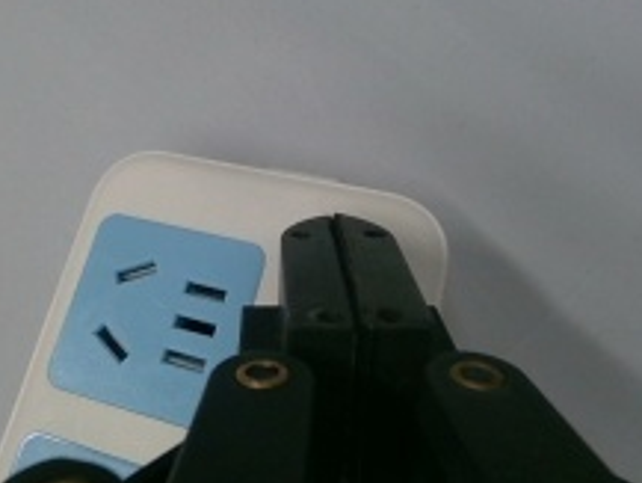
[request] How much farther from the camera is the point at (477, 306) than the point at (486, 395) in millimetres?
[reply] 71 millimetres.
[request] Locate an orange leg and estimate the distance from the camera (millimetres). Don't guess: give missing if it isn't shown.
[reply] missing
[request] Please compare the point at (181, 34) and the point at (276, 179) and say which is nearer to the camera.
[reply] The point at (276, 179).
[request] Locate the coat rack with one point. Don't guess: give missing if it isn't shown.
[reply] missing
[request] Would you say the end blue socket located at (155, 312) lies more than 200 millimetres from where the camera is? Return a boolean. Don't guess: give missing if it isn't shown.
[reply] False
